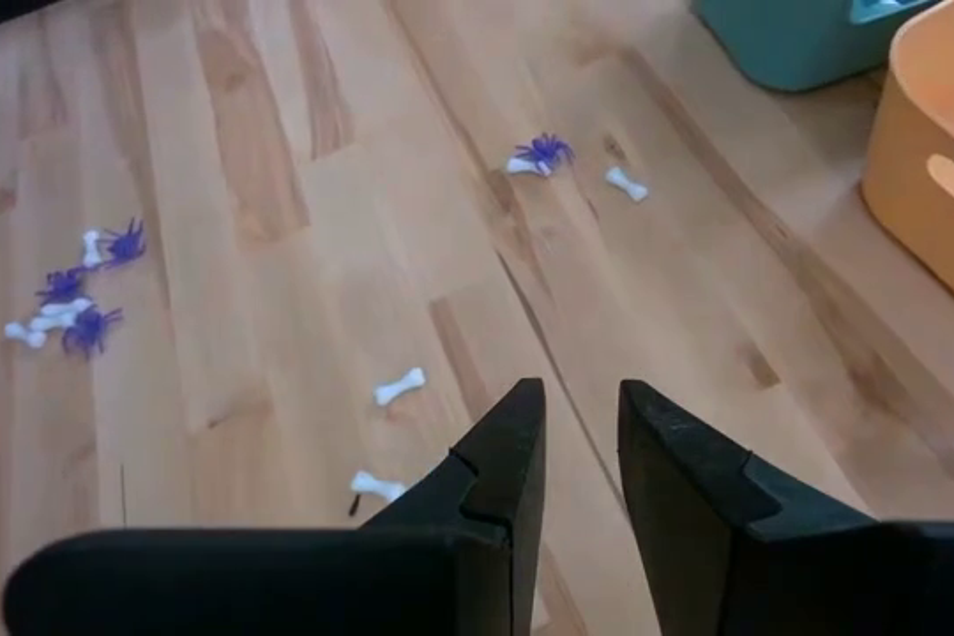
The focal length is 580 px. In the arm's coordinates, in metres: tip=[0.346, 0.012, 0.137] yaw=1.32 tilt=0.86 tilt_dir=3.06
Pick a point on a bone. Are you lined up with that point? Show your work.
Bone: at (387, 391)
Going straight down, the gripper lands at: (629, 523)
Error right in the image: about -0.109 m
Error up in the image: about 0.061 m
Image right, in the arm's axes = (cos(yaw), sin(yaw)) = (cos(1.32), sin(1.32)) = (0.248, 0.969)
Image up, in the arm's axes = (-sin(yaw), cos(yaw)) = (-0.969, 0.248)
Move = error right * image right + error up * image up = -0.109 * (0.248, 0.969) + 0.061 * (-0.969, 0.248) = (-0.086, -0.090) m
New position = tip + move = (0.346, 0.012) + (-0.086, -0.090) = (0.260, -0.078) m
Distance to move = sqrt((-0.086)^2 + (-0.090)^2) = 0.124 m
Lined up (within 0.02 m)? 0.124 >= 0.02, so no
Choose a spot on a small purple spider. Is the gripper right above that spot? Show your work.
Small purple spider: at (85, 336)
Going straight down, the gripper lands at: (629, 523)
Error right in the image: about -0.286 m
Error up in the image: about 0.098 m
Image right, in the arm's axes = (cos(yaw), sin(yaw)) = (cos(1.32), sin(1.32)) = (0.248, 0.969)
Image up, in the arm's axes = (-sin(yaw), cos(yaw)) = (-0.969, 0.248)
Move = error right * image right + error up * image up = -0.286 * (0.248, 0.969) + 0.098 * (-0.969, 0.248) = (-0.166, -0.253) m
New position = tip + move = (0.346, 0.012) + (-0.166, -0.253) = (0.180, -0.241) m
Distance to move = sqrt((-0.166)^2 + (-0.253)^2) = 0.303 m
Lined up (within 0.02 m)? 0.303 >= 0.02, so no
